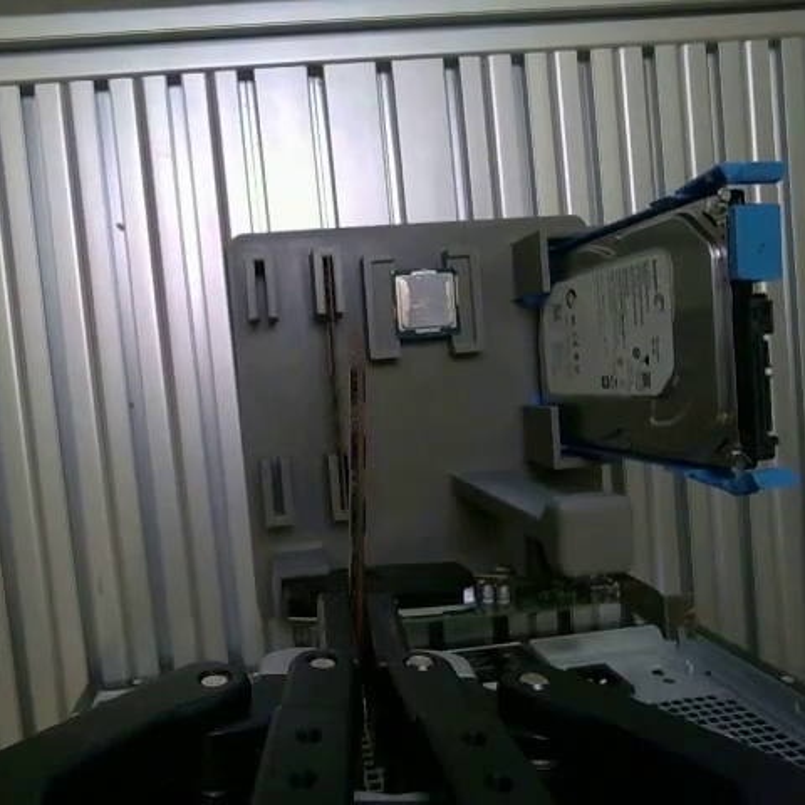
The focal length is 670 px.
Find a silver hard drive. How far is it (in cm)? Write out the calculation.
Location: (644, 344)
Edge pixels: (652, 218), (658, 458)
Size in the image = √((658 − 652)² + (458 − 218)²) = 240 px
Actual size ≈ 9.9 cm
Distance from the camera = focal length × actual size / size in the image = 670 × 9.9 / 240 = 27.6 cm
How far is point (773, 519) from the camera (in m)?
0.404
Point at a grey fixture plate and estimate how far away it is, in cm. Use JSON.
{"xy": [294, 405], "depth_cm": 36.9}
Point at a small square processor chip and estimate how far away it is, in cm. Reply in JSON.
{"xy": [426, 302], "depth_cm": 36.0}
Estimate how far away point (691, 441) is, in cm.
25.7
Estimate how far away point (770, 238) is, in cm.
22.9
